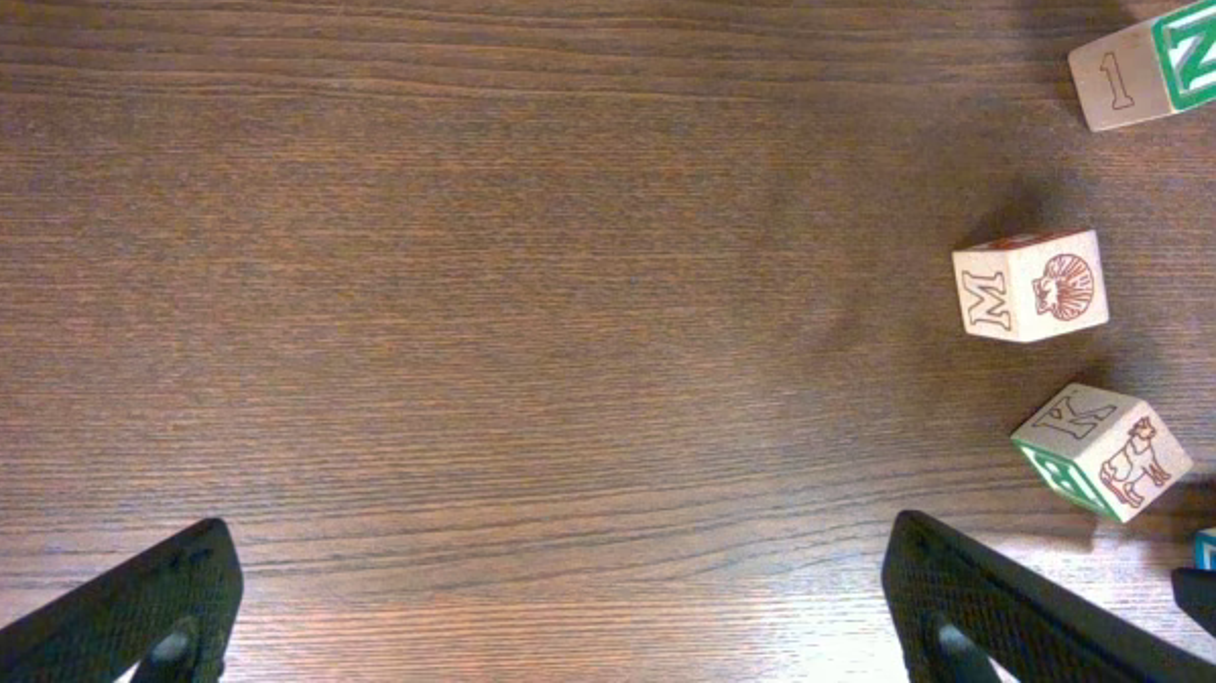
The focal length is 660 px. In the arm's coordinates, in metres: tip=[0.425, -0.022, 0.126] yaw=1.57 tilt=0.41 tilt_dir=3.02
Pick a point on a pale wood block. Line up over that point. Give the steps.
Pale wood block: pixel (1027, 277)
Where the gripper would land: (543, 395)
Error right in the picture ≈ 0.152 m
Error up in the picture ≈ 0.042 m
Picture right, in the arm's axes = (cos(yaw), sin(yaw)) = (cos(1.57), sin(1.57)) = (0.001, 1.000)
Picture up, in the arm's axes = (-sin(yaw), cos(yaw)) = (-1.000, 0.001)
Move = error right · picture right + error up · picture up = 0.152 · (0.001, 1.000) + 0.042 · (-1.000, 0.001) = (-0.042, 0.152) m
Target = tip + move = (0.425, -0.022) + (-0.042, 0.152) = (0.383, 0.130) m
Length of the move = √((-0.042)² + 0.152²) = 0.158 m
Already lined up (within 0.02 m)? 0.158 ≥ 0.02, so no
